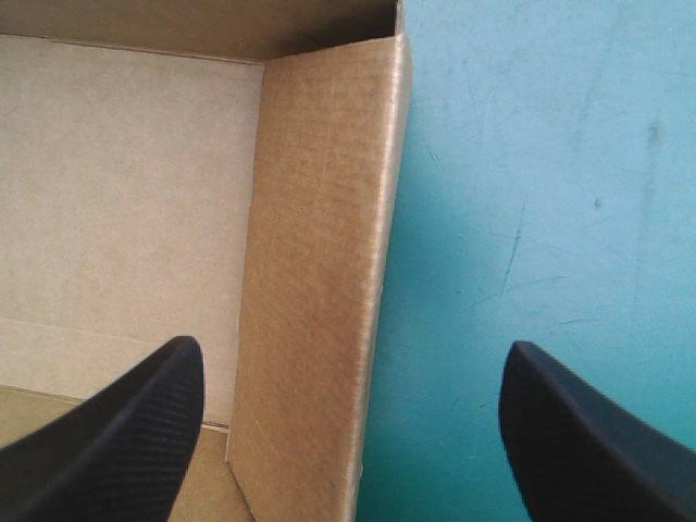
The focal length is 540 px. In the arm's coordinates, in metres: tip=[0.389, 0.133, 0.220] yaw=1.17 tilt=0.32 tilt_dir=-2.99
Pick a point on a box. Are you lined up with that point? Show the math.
Box: pixel (201, 151)
Spot straight below the gripper: (365, 348)
Gap right in the image: about -0.094 m
Gap up in the image: about 0.059 m
Image right, in the arm's axes = (cos(yaw), sin(yaw)) = (cos(1.17), sin(1.17)) = (0.390, 0.921)
Image up, in the arm's axes = (-sin(yaw), cos(yaw)) = (-0.921, 0.390)
Move = gap right * image right + gap up * image up = -0.094 * (0.390, 0.921) + 0.059 * (-0.921, 0.390) = (-0.091, -0.064) m
Goal = tip + move = (0.389, 0.133) + (-0.091, -0.064) = (0.298, 0.069) m
Distance to move = sqrt((-0.091)^2 + (-0.064)^2) = 0.111 m
Lined up (within 0.02 m)? 0.111 >= 0.02, so no
